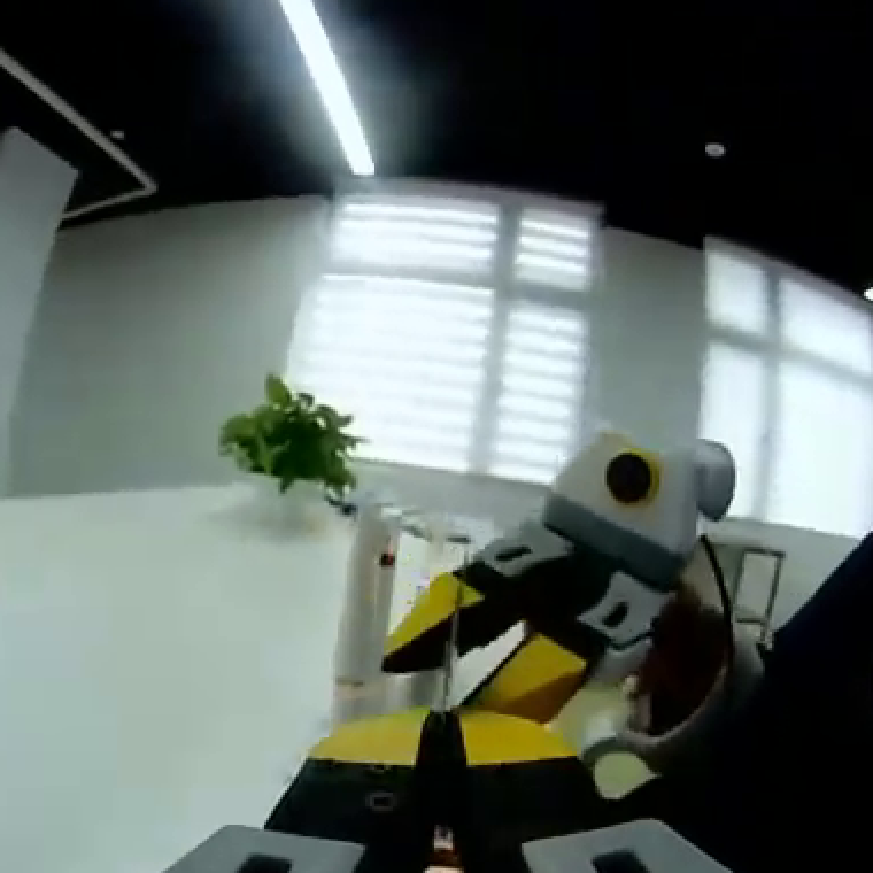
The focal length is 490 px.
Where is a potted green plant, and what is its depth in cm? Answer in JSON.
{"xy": [290, 439], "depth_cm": 113.8}
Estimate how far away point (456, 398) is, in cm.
261.3
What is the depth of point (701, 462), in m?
0.208
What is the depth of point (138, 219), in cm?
264.2
